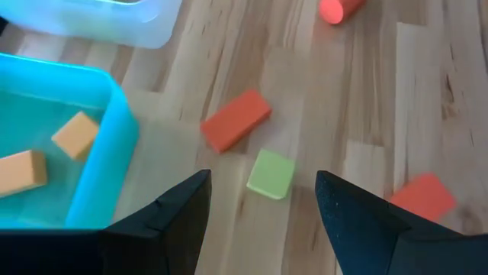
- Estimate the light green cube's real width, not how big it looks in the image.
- 3.0 centimeters
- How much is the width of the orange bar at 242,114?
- 3.0 centimeters
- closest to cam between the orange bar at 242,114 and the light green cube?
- the light green cube
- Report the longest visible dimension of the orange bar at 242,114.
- 6.3 centimeters
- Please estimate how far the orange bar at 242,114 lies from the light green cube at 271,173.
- 6.0 centimeters
